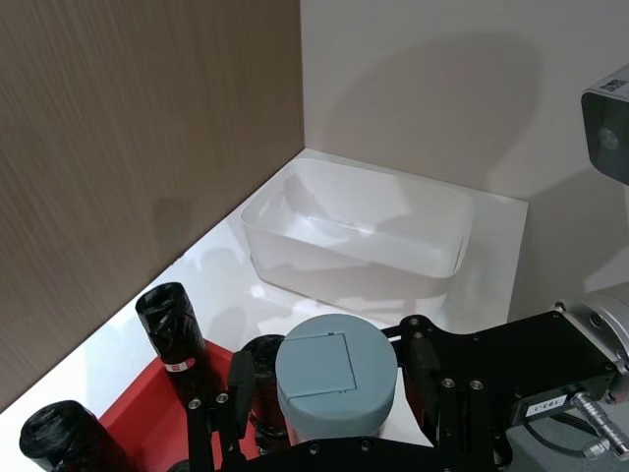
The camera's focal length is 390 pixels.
Q: So how far away from us is the white box at [296, 261] in this picture? [centimeters] Round it. Use a full sentence.
A: Along the camera's viewing axis, the white box at [296, 261] is 52 centimetres out.
Q: Which is nearer to the camera, would you say: the spot at [508, 287] or the spot at [20, 76]? Use a full sentence.
A: Weighing the spot at [508, 287] against the spot at [20, 76] for camera distance, the nearer is the spot at [20, 76].
Q: Need depth of the spot at [65, 65] from the camera. [centimeters] Round it. Use a full sentence.
A: Measured from the camera, the spot at [65, 65] is 40 centimetres away.
Q: Identify whichever of the spot at [496, 172] and the spot at [108, 349] lies farther from the camera. Use a full sentence.
A: Of the spot at [496, 172] and the spot at [108, 349], the camera is farther from the spot at [496, 172].
